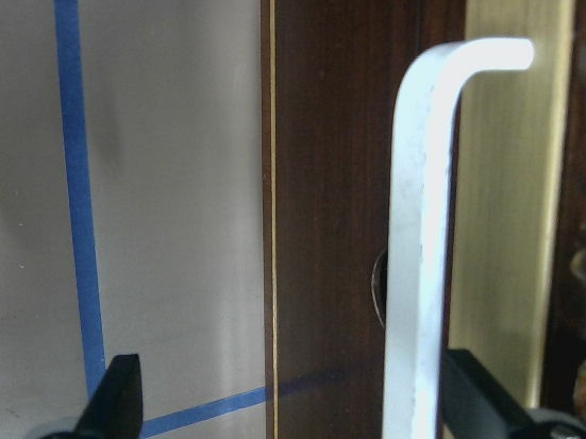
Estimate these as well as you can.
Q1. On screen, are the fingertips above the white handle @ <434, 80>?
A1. No.

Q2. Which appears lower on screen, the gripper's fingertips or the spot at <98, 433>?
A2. The spot at <98, 433> is lower in the image.

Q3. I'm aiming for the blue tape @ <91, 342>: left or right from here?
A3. Going by the photo, left.

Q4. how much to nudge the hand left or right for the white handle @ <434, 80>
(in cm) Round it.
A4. I'd say 3 centimeters to the right.

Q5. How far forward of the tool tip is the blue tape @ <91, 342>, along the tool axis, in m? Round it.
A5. 0.08 meters.

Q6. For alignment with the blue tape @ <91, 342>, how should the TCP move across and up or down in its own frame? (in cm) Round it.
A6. Move 9 centimeters to the left and 3 centimeters down.

